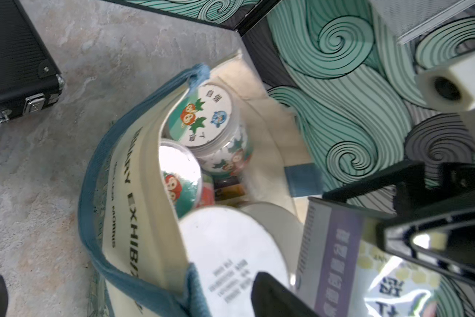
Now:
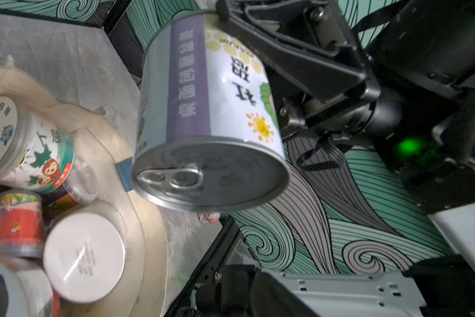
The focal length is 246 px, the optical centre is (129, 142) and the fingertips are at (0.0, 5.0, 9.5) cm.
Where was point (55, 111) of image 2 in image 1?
[247, 105]
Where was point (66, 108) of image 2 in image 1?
[262, 103]
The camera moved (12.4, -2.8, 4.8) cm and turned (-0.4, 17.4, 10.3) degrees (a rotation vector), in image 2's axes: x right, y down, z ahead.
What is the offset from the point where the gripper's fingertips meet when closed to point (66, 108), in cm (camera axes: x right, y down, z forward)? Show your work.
Match in image 1: (262, 103)
Lens distortion: small
With the camera's turn undone = (262, 103) rotated by (0.4, -17.4, -10.3) degrees = (169, 91)
Shift in x = 169 − 66 = 103 px
Pixels from centre = 169 − 129 = 40 px
Depth = (focal length × move right − pixels from centre × move ahead) ÷ shift = (246 × 12.4 − 40 × 4.8) ÷ 103 = (3050.4 − 192) ÷ 103 = 2858.4 ÷ 103 = 27.8 cm
Right of the camera ≈ -7.1 cm
Down from the camera ≈ -3.6 cm
Offset = (right, down, depth) − fingertips = (-7.1, -3.6, 27.8) − (0.0, 5.0, 9.5) = (-7.1, -8.6, 18.3) cm
Is that point where the fingertips would close? no
